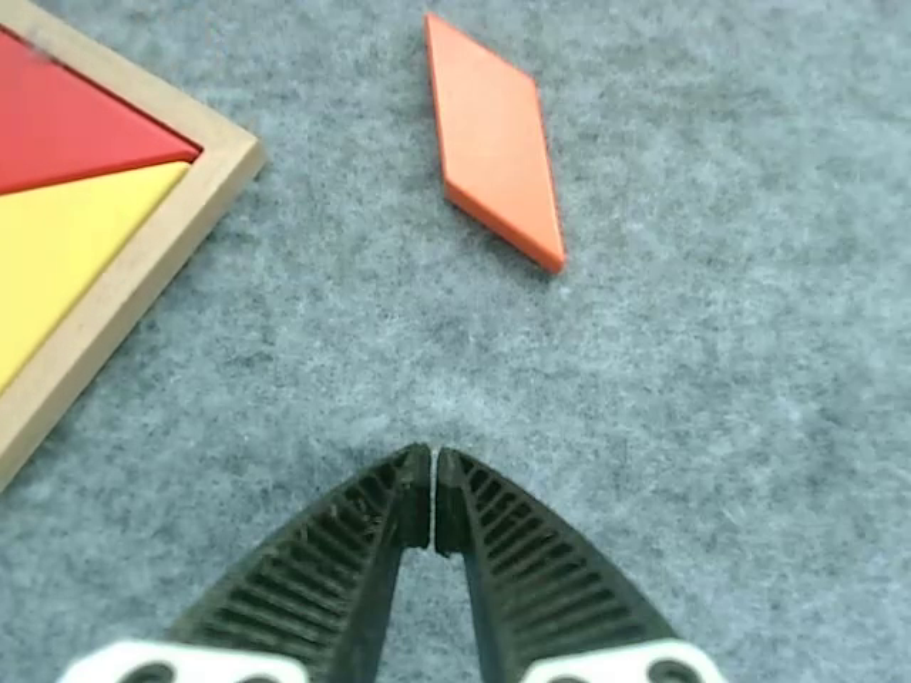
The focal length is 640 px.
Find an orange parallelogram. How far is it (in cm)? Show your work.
Pixel: (494, 135)
Edge pixels: (439, 152), (544, 133)
Size in the image = √((544 − 439)² + (152 − 133)²) = 107 px
Actual size ≈ 2.6 cm
Depth = focal length × actual size ÷ size in the image = 640 × 2.6 ÷ 107 = 15.6 cm
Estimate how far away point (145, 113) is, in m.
0.158
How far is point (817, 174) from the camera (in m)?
0.160
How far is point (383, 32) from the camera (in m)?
0.174
